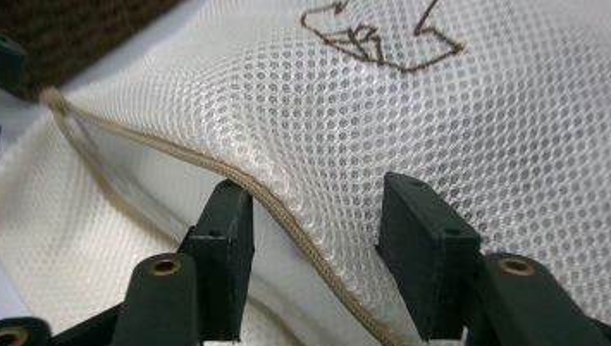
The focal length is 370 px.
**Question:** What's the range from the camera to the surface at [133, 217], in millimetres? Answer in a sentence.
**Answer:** The camera sees the surface at [133, 217] at a depth of 182 mm.

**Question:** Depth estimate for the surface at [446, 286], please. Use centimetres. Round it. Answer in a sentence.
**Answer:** From the lens, the surface at [446, 286] is about 8 cm away.

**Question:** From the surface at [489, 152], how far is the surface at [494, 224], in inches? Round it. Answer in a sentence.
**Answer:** The vector from the surface at [489, 152] to the surface at [494, 224] has a length of 1 in.

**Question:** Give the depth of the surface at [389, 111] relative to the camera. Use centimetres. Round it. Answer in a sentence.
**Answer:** The distance from the camera to the surface at [389, 111] is 13 cm.

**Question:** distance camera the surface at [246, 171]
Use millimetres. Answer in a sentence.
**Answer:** From the lens, the surface at [246, 171] is about 106 mm away.

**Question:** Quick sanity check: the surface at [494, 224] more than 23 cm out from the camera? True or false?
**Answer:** false

